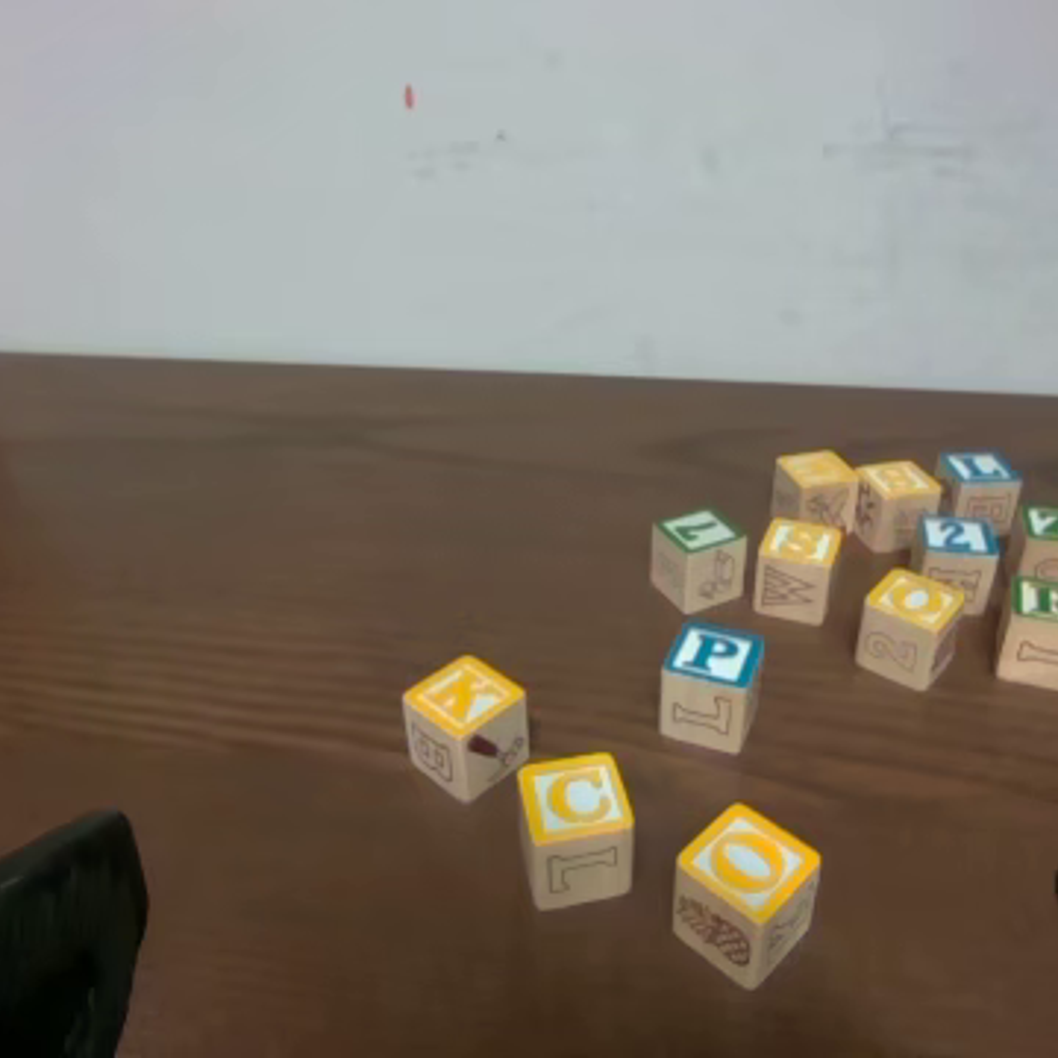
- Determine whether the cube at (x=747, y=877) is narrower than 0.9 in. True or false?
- False.
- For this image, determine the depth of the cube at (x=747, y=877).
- Looks like 253 mm.
